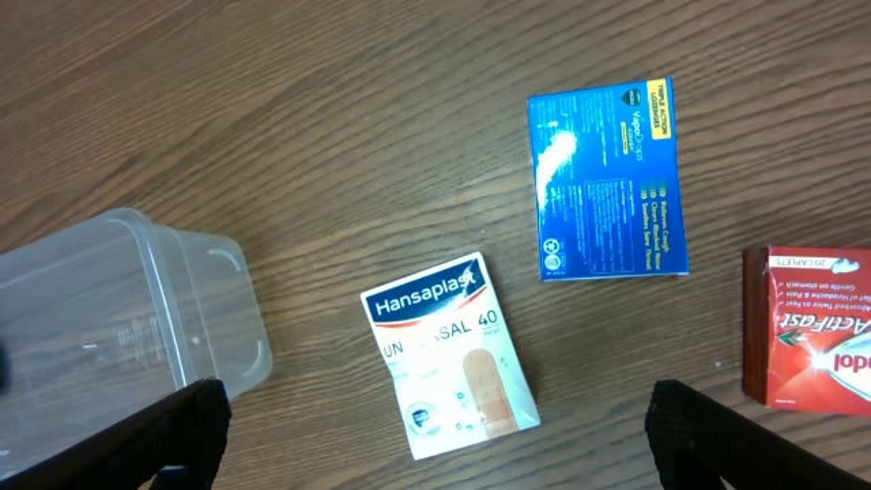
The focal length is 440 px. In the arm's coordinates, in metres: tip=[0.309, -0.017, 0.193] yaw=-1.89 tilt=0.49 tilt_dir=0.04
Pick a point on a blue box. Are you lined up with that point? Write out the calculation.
Blue box: at (613, 236)
Where the gripper would land: (485, 309)
Error right in the image ~ 0.073 m
Error up in the image ~ 0.043 m
Image right, in the arm's axes = (cos(yaw), sin(yaw)) = (cos(-1.89), sin(-1.89)) = (-0.314, -0.949)
Image up, in the arm's axes = (-sin(yaw), cos(yaw)) = (0.949, -0.314)
Move = error right * image right + error up * image up = 0.073 * (-0.314, -0.949) + 0.043 * (0.949, -0.314) = (0.018, -0.083) m
Target = tip + move = (0.309, -0.017) + (0.018, -0.083) = (0.327, -0.100) m
Length of the move = sqrt(0.018**2 + (-0.083)**2) = 0.085 m
Lined up (within 0.02 m)? 0.085 >= 0.02, so no
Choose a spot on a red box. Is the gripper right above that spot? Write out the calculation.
Red box: at (806, 283)
Where the gripper would land: (485, 309)
Error right in the image ~ 0.169 m
Error up in the image ~ 0.018 m
Image right, in the arm's axes = (cos(yaw), sin(yaw)) = (cos(-1.89), sin(-1.89)) = (-0.314, -0.949)
Image up, in the arm's axes = (-sin(yaw), cos(yaw)) = (0.949, -0.314)
Move = error right * image right + error up * image up = 0.169 * (-0.314, -0.949) + 0.018 * (0.949, -0.314) = (-0.036, -0.166) m
Target = tip + move = (0.309, -0.017) + (-0.036, -0.166) = (0.273, -0.183) m
Length of the move = sqrt((-0.036)**2 + (-0.166)**2) = 0.170 m
Lined up (within 0.02 m)? 0.170 >= 0.02, so no
